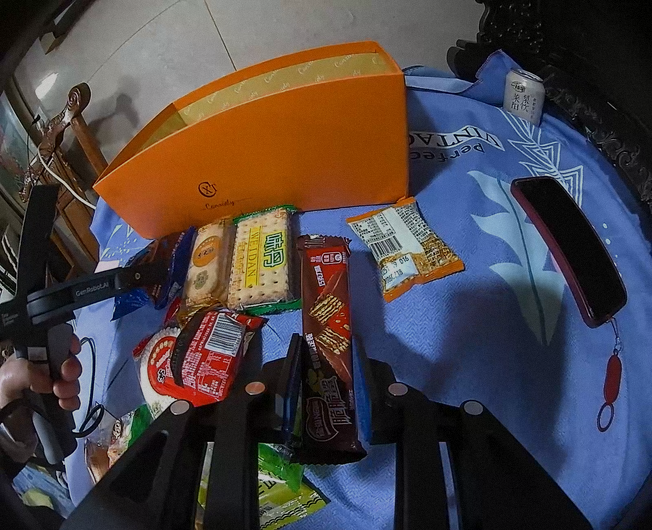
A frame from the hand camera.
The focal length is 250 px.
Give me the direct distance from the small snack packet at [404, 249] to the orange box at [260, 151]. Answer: 126 mm.
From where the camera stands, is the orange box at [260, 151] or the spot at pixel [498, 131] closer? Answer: The orange box at [260, 151].
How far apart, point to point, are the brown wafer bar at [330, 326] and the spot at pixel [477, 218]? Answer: 151 mm.
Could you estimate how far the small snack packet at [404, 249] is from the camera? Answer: 164 mm.
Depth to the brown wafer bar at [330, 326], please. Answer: 121 mm.
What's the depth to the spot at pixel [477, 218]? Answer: 176 mm.
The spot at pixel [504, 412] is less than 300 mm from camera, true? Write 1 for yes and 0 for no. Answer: 1
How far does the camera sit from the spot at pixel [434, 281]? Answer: 165 mm.
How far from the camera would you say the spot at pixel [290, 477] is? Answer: 96 mm.
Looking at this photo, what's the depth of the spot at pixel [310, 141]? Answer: 158 mm.
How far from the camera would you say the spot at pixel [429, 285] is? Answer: 165 mm.
